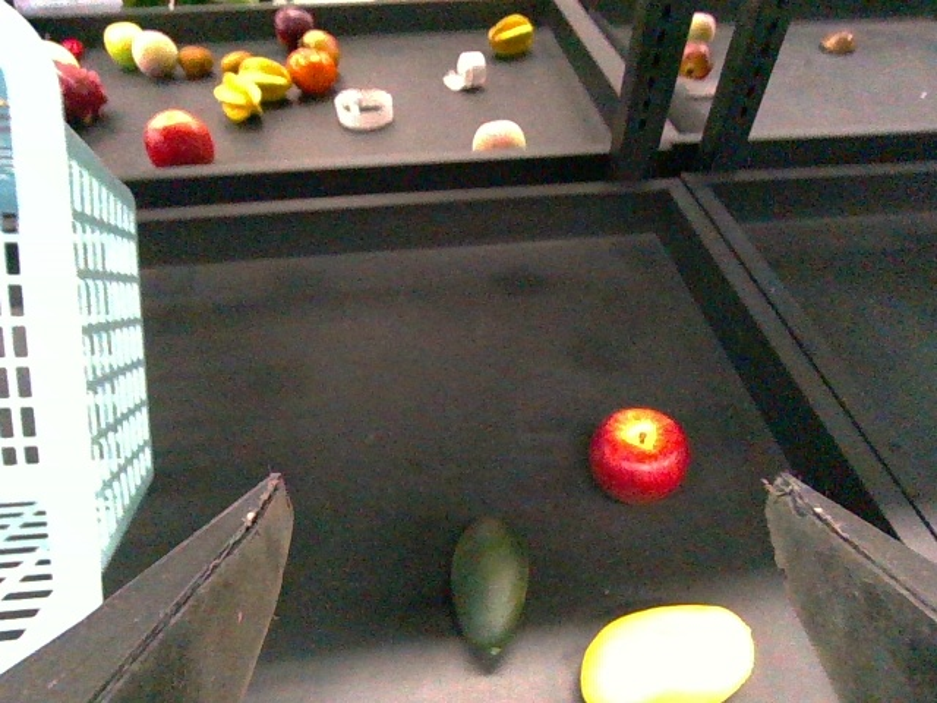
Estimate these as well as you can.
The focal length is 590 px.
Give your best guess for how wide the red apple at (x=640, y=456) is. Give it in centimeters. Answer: about 8.2 cm
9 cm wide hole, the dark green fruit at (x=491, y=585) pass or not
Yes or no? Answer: yes
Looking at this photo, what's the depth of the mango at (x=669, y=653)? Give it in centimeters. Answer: about 37.8 cm
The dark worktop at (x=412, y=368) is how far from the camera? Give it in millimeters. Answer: about 613 mm
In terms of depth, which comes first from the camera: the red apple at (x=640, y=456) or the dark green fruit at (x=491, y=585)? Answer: the dark green fruit
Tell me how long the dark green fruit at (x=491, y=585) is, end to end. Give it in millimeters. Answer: about 95 mm
